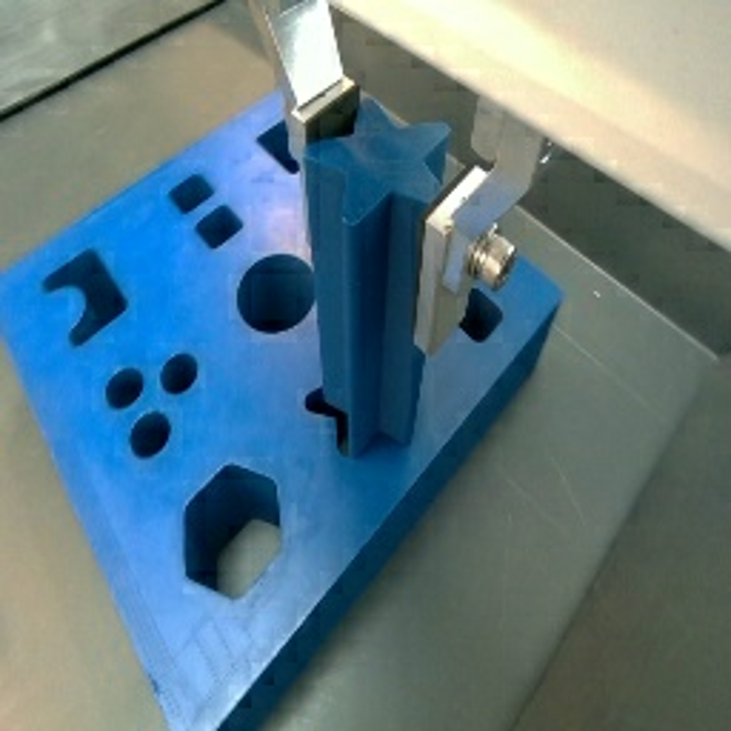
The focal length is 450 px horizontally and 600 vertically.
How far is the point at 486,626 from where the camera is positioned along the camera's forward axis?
0.696 ft

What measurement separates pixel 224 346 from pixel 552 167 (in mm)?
242

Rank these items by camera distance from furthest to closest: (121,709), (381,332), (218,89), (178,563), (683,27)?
(218,89)
(121,709)
(178,563)
(381,332)
(683,27)

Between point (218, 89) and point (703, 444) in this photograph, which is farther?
point (218, 89)

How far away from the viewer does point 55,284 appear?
0.26 meters

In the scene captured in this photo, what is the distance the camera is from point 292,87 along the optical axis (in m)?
0.12

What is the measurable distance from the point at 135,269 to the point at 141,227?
2.7 cm

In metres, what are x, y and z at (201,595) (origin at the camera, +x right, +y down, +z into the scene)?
(-0.061, 0.068, 0.173)

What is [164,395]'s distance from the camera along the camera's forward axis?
21.5cm

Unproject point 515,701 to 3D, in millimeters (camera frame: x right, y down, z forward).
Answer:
(71, 114, 199)

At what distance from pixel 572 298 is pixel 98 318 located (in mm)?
298

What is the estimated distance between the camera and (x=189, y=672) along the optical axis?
162 millimetres

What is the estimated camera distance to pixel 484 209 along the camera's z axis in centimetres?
10.3

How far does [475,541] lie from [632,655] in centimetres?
7.4

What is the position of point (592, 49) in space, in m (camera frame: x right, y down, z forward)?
(0.036, -0.037, 0.068)

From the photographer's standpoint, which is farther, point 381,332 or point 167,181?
point 167,181

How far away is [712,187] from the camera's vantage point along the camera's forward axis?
6.5cm

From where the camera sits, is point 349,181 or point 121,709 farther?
point 121,709

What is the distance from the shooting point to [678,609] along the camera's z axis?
182 mm

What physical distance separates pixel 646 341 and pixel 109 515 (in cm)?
31.1

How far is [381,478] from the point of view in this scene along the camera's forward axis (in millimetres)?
193

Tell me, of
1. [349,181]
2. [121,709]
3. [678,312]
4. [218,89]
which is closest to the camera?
[349,181]

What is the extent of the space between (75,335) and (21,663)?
4.80 inches
